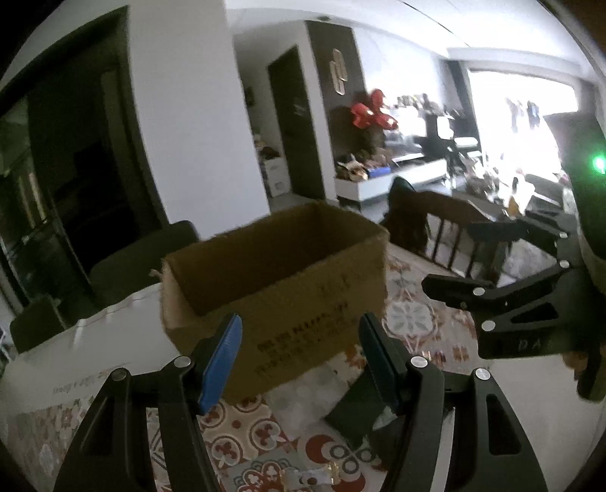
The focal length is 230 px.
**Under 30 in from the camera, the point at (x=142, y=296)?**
yes

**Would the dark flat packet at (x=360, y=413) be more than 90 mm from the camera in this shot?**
yes

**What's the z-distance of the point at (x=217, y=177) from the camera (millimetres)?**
It's roughly 1201 mm from the lens.

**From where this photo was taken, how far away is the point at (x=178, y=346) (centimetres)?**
Close to 16.5 cm.

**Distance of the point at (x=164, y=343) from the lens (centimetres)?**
Depth: 34.1 cm.

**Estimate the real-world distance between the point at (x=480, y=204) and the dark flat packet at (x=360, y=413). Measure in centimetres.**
roughly 191.0 cm

